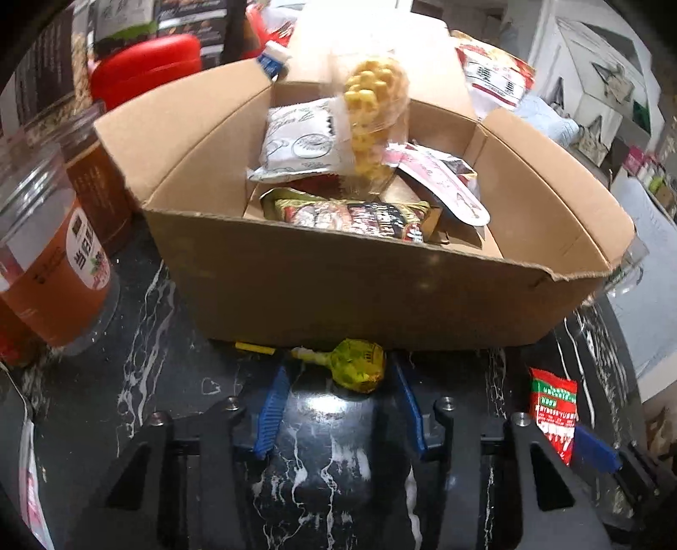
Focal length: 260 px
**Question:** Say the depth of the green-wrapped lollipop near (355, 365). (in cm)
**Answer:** around 11.1 cm

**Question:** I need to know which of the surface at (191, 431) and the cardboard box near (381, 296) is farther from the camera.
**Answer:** the cardboard box near (381, 296)

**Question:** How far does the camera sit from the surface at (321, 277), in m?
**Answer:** around 0.080 m

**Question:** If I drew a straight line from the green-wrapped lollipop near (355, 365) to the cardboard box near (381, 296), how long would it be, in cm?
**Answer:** around 4.0 cm

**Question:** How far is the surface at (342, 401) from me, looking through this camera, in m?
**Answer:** around 0.122 m

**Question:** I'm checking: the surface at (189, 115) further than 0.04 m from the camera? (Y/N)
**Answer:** Y

